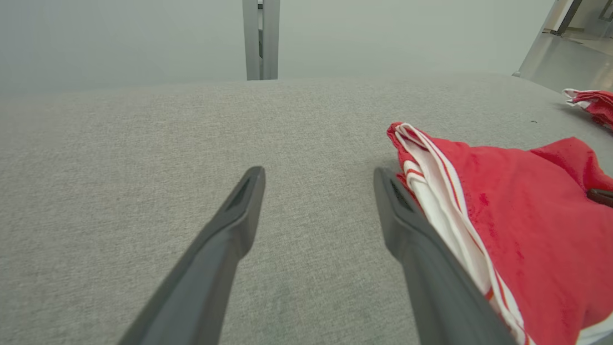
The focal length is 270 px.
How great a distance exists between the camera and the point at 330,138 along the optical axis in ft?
0.863

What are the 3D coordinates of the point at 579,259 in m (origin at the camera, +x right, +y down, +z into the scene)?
(0.174, 0.056, 0.163)

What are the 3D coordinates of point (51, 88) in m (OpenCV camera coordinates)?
(-0.516, -0.171, 0.528)

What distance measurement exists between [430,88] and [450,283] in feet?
1.287

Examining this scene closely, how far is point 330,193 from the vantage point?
0.685 ft

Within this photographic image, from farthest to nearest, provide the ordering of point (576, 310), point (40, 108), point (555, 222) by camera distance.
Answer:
point (40, 108), point (555, 222), point (576, 310)

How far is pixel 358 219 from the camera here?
193mm

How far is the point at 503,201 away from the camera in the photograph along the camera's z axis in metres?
0.191

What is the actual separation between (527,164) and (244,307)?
0.244 m

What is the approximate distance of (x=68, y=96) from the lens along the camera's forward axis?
0.308m

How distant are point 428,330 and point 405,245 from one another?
23 mm

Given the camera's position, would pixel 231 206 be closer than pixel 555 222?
Yes

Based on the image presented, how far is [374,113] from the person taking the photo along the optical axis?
0.310 metres

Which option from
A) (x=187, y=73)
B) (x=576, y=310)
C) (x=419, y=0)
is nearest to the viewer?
(x=576, y=310)

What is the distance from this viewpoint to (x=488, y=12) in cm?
76.4

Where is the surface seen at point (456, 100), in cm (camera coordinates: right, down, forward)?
(20.7, -9.9, 36.3)

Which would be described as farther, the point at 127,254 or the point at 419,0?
the point at 419,0

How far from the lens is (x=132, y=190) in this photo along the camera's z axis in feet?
0.639

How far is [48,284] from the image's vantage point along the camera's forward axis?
0.143 m

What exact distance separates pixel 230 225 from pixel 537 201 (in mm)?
223

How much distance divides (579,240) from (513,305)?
8.0cm

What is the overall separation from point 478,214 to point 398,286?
3.05 inches

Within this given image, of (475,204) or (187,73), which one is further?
(187,73)
